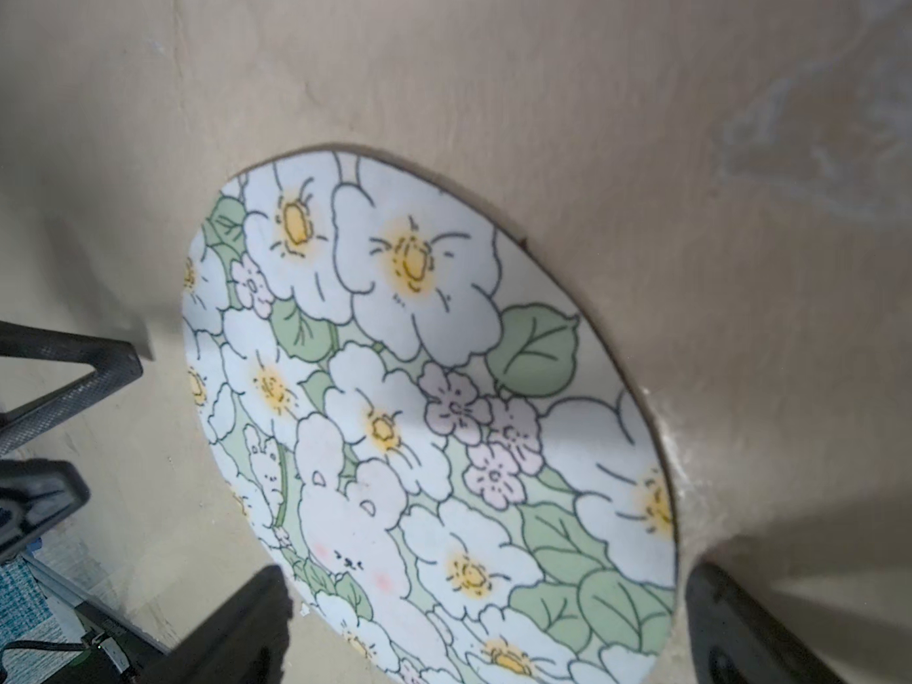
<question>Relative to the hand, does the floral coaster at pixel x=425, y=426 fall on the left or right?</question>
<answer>left</answer>
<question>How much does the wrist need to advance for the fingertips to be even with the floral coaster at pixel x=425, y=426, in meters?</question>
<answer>0.033 m</answer>
